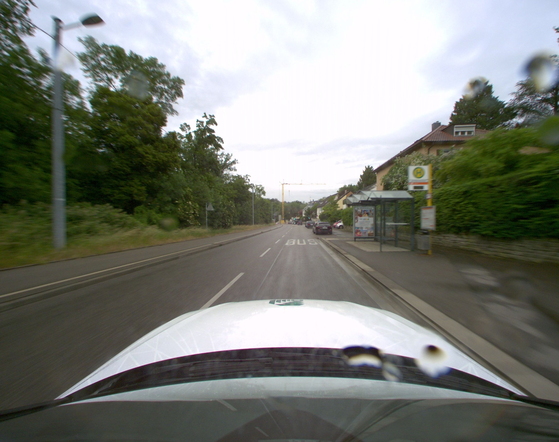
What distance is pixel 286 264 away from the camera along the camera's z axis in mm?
7346

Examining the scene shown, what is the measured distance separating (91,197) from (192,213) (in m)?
7.16

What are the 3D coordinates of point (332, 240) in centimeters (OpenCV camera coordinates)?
(350, 142, 1478)

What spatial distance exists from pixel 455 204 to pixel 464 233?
126cm

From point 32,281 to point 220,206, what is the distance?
2385 centimetres

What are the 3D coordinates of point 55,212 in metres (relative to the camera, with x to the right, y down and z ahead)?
(-10.30, -0.34, 9.44)

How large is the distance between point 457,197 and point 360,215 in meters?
5.40

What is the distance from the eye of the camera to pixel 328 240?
587 inches

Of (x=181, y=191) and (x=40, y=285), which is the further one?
(x=181, y=191)

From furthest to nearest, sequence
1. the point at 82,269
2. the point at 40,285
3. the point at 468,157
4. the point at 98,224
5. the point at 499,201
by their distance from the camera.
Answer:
the point at 98,224
the point at 468,157
the point at 499,201
the point at 82,269
the point at 40,285

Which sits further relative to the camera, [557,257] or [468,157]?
[468,157]

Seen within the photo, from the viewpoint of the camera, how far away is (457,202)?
871 centimetres

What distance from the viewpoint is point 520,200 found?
6297 mm

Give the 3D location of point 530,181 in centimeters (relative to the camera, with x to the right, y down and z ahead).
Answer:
(710, -109, 601)

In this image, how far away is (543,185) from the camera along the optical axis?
566cm

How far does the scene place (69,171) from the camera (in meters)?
14.2

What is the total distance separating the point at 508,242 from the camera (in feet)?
22.8

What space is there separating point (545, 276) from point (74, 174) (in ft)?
79.1

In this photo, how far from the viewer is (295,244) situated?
13639mm

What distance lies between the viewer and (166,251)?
9.54m

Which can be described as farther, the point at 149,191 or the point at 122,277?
the point at 149,191

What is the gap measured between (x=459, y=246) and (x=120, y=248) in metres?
15.2

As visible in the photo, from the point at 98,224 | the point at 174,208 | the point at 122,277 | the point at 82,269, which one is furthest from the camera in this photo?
the point at 174,208
